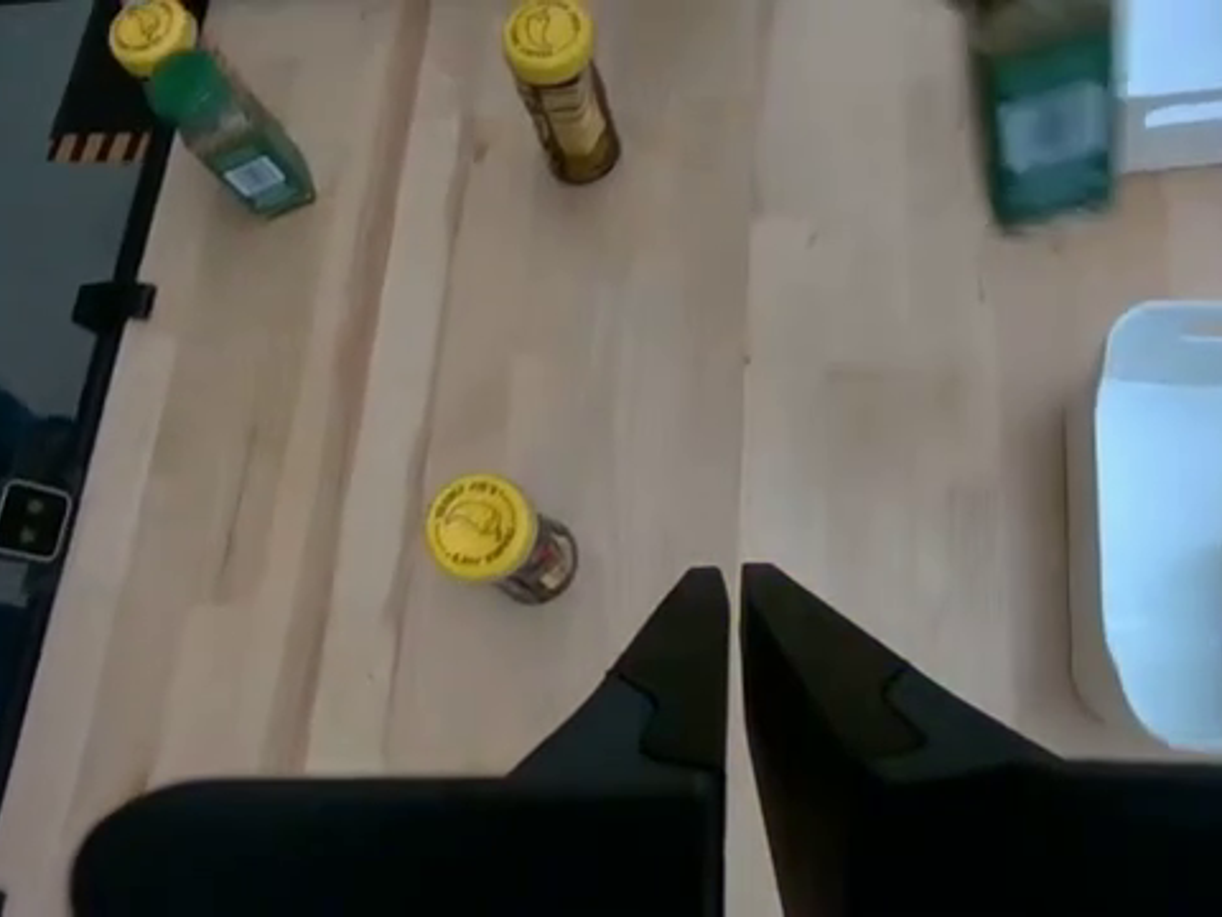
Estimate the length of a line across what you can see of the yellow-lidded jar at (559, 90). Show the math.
Real span ≈ 4.6 cm
Edge pixels: (523, 99), (602, 81)
Span in the image = √((602 − 523)² + (99 − 81)²) = 81 px
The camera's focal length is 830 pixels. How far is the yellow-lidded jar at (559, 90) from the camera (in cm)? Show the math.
Distance from the camera = focal length × real span ÷ span in the image = 830 × 4.6 ÷ 81 = 47.1 cm
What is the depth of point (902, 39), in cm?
52.8
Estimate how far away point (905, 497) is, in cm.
44.8
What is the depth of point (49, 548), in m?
0.500
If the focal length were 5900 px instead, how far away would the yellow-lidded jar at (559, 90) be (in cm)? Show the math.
Distance from the camera = focal length × real span ÷ span in the image = 5900 × 4.6 ÷ 81 = 335.1 cm
